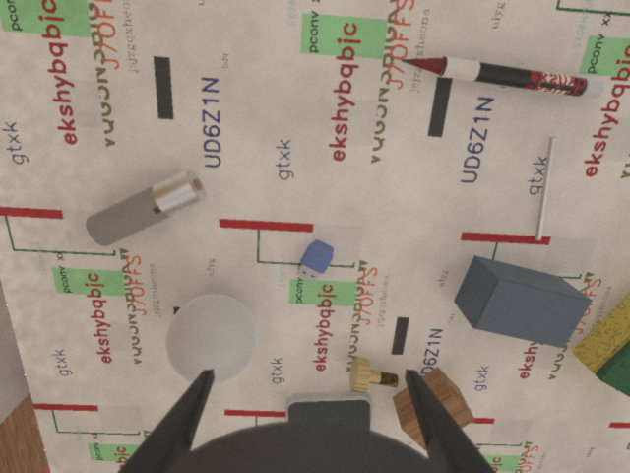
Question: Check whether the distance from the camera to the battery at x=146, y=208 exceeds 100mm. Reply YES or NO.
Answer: YES

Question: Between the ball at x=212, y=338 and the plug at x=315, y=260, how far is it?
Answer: 80mm

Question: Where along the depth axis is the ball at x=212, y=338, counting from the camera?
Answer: 213mm

